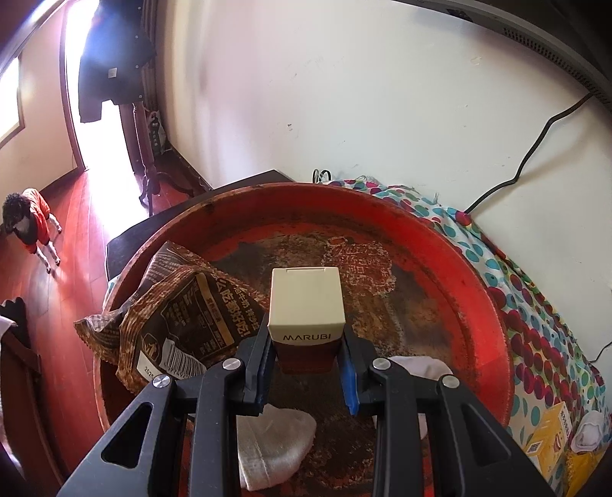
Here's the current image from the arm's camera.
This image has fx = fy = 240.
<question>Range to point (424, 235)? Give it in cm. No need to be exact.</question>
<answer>23 centimetres.</answer>
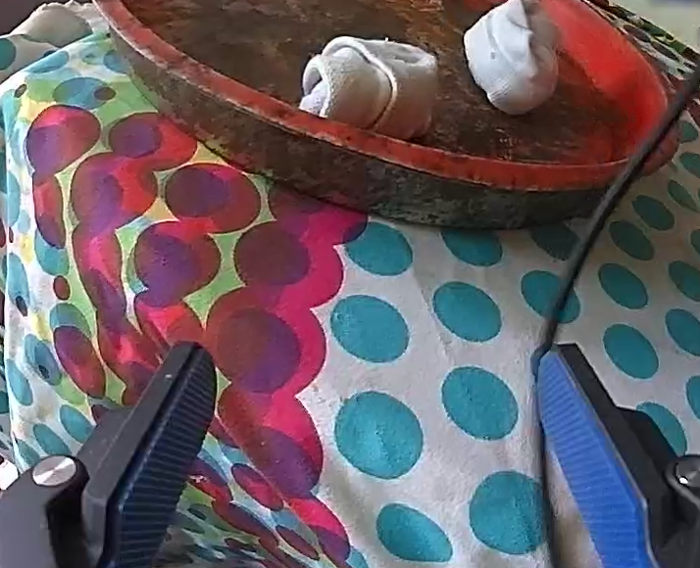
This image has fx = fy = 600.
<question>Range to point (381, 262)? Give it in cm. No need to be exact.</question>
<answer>20 centimetres.</answer>
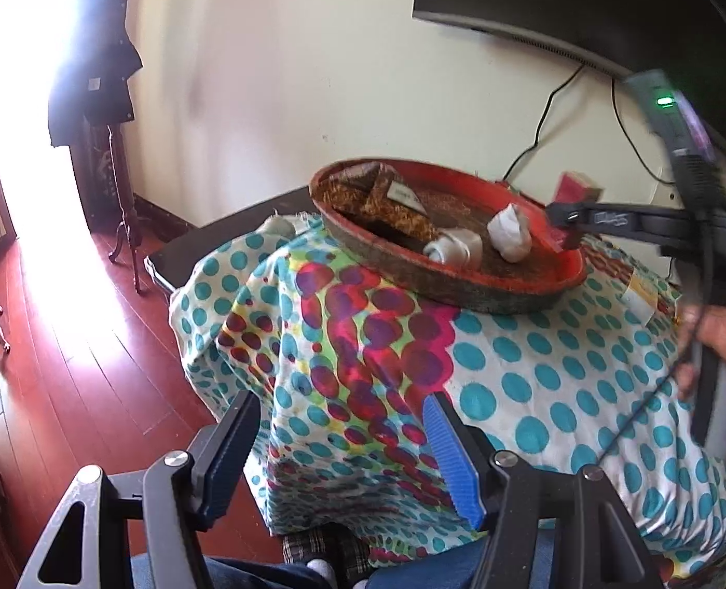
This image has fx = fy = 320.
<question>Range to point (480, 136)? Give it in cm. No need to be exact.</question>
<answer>55 centimetres.</answer>
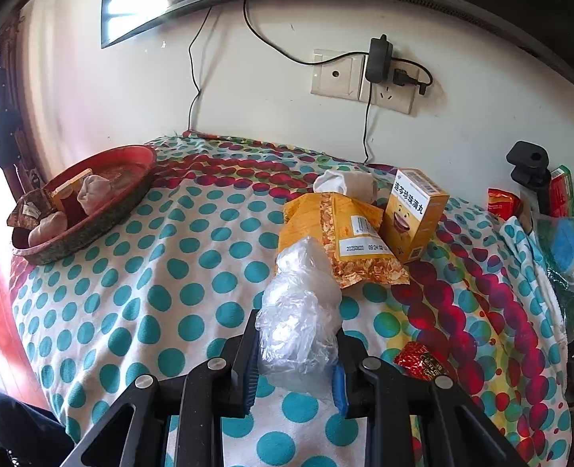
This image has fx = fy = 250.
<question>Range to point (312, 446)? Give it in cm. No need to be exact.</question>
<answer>11 centimetres.</answer>
